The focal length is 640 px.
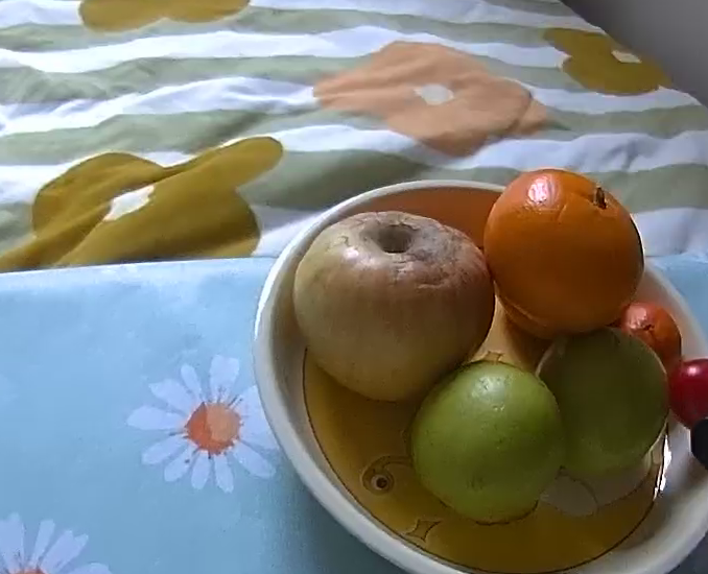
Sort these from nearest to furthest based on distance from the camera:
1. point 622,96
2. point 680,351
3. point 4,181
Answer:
point 680,351
point 4,181
point 622,96

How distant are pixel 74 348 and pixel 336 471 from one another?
0.125 meters

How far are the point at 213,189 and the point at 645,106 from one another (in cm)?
62.7

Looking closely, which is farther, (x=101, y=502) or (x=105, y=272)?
(x=105, y=272)

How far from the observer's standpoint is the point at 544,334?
24.2 cm

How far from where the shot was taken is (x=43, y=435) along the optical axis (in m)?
0.226

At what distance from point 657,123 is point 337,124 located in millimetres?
449

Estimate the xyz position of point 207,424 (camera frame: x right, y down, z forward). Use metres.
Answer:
(-0.057, 0.053, 0.240)

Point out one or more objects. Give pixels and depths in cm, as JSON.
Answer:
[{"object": "red tomato", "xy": [707, 389], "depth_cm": 22.4}, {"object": "striped flowered quilt", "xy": [63, 100], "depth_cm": 72.2}, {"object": "cream bowl", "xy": [282, 403], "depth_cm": 21.1}, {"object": "brownish apple", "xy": [392, 304], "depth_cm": 20.6}]

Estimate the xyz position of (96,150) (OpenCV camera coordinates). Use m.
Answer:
(-0.275, -0.157, 0.656)

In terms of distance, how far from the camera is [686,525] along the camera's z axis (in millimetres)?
199

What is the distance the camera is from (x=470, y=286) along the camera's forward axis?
216mm

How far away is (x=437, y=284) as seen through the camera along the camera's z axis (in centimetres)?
20.9

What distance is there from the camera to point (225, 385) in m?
0.254

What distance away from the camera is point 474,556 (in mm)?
208

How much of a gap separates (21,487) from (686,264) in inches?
14.54

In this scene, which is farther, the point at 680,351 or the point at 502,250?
the point at 680,351

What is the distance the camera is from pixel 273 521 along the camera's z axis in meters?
0.217
